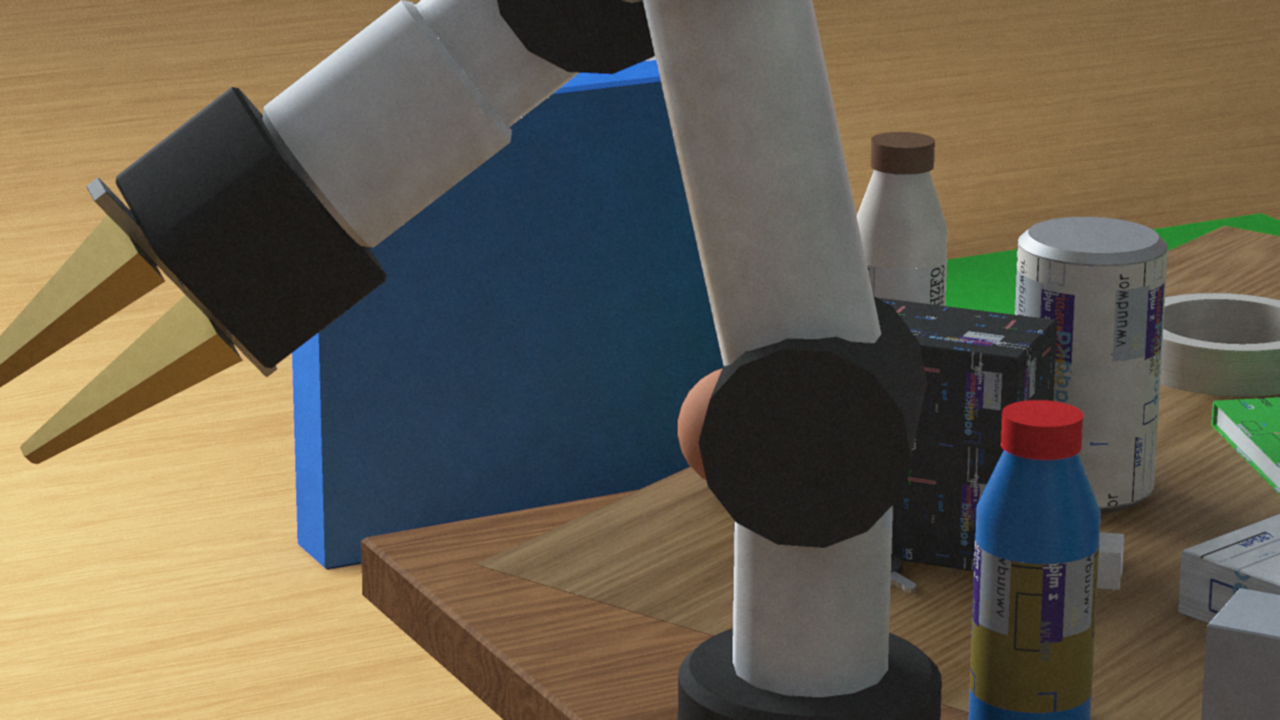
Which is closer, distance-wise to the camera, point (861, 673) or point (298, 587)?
point (861, 673)

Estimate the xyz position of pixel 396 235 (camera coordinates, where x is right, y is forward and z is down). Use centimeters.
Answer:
(-22.1, 303.3, -11.3)

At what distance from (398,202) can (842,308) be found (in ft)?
0.58

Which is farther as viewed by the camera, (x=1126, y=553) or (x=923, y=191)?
(x=923, y=191)

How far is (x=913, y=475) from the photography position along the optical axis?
56.42 inches

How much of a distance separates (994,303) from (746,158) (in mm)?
1962

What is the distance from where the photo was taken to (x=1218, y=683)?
1.28 meters

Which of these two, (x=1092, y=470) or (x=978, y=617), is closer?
(x=978, y=617)

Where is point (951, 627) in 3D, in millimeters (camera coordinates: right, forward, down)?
(128, 1377, 110)

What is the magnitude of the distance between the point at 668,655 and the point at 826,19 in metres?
4.06

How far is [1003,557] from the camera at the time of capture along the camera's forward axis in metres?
1.25

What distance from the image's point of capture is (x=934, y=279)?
5.184ft

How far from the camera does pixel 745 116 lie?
1161 mm

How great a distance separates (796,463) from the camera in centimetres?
118.5

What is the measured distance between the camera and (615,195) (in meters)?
3.13

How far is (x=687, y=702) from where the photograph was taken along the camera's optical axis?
1.24m

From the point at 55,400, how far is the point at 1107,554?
229.6cm
